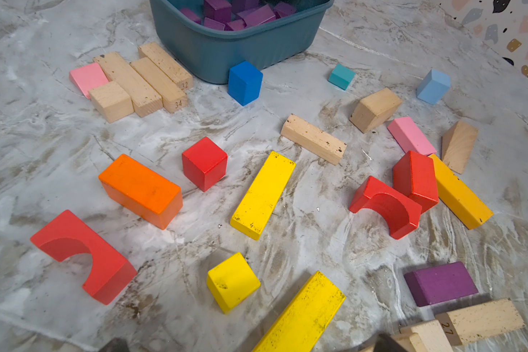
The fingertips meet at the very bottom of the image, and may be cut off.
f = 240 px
[request] How far forward is the purple bar, measured from the fingertips along where the gripper points?
[reply] ~4.0 in
[request] To center the gripper on the purple bar, go left or right?
[reply] right
